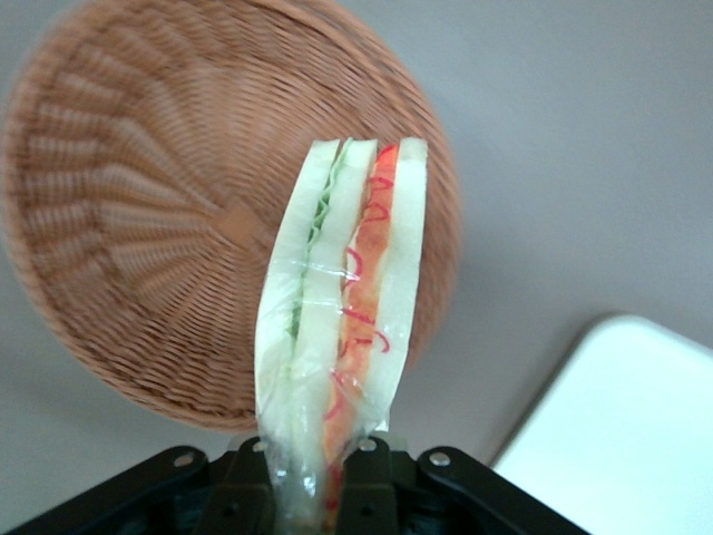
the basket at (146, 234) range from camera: 31.7 cm
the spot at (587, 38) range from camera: 27.5 cm
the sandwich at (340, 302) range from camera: 13.7 cm
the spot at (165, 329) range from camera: 33.9 cm
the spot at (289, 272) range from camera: 14.3 cm
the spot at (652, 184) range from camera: 29.8 cm
